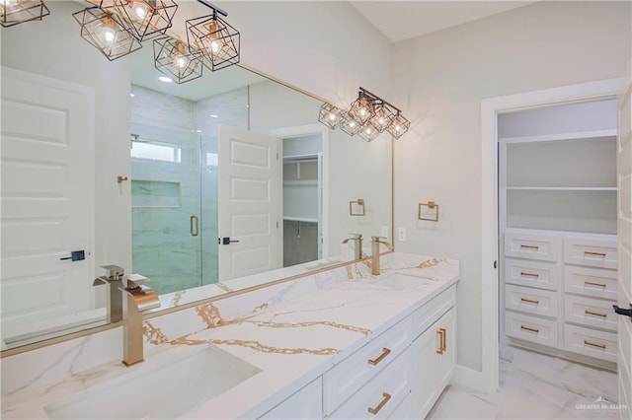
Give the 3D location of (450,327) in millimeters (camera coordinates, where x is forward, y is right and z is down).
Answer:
(2230, 926, 811)

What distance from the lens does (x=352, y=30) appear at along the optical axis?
220 centimetres

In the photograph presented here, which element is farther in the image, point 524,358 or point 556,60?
point 524,358

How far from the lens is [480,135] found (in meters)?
2.29

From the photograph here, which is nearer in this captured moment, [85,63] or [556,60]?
[85,63]

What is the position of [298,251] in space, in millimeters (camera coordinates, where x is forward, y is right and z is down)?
(1934, -103, 250)

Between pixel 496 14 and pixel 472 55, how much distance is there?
0.28 metres

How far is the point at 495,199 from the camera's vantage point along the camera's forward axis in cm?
228

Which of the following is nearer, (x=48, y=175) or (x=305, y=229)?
(x=48, y=175)

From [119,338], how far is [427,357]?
156cm

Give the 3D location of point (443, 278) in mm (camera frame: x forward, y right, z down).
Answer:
(2217, 873, 469)

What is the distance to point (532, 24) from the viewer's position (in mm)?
2096

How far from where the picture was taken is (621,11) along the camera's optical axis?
71.3 inches

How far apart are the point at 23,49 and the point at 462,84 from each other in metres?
2.43

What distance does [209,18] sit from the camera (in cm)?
128

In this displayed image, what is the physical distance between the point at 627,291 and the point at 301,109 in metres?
1.78

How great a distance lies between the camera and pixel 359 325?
4.39 feet

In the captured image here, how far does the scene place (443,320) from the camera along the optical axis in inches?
82.9

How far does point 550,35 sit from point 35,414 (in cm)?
295

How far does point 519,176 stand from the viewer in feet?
10.7

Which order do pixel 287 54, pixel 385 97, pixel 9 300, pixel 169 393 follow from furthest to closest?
pixel 385 97 > pixel 287 54 > pixel 169 393 > pixel 9 300

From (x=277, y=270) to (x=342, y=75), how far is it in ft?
4.38

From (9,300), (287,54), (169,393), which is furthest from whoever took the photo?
(287,54)
